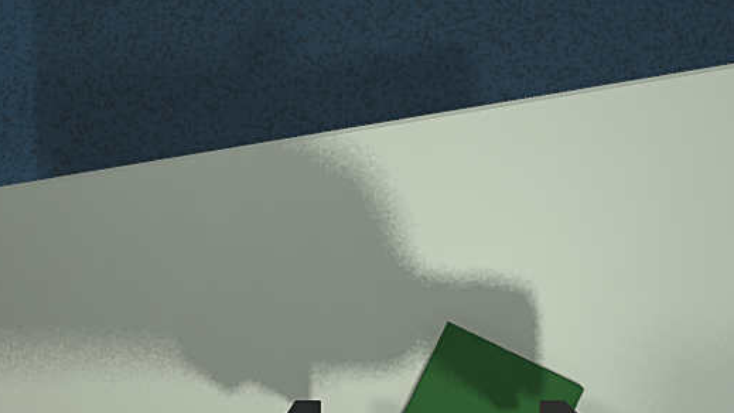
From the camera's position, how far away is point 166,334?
21.4 centimetres

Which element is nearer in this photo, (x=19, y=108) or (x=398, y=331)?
(x=398, y=331)

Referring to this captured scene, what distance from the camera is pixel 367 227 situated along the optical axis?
0.210 meters

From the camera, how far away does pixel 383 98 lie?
1.097m

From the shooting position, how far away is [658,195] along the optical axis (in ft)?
0.669

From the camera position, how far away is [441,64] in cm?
109.1

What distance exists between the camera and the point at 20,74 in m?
1.134

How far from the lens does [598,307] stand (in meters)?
0.206

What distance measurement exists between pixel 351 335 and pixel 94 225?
0.339 feet

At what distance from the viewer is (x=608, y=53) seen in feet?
3.522

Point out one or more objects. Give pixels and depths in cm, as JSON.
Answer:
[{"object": "tile", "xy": [478, 398], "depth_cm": 20.4}]

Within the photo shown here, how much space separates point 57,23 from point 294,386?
3.810 ft

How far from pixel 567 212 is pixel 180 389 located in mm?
157

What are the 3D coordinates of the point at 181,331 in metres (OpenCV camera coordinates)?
(-0.068, 0.046, 0.214)

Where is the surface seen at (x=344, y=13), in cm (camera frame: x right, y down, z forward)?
(-4.3, -37.6, 110.0)

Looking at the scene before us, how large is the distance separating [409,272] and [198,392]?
0.089 metres
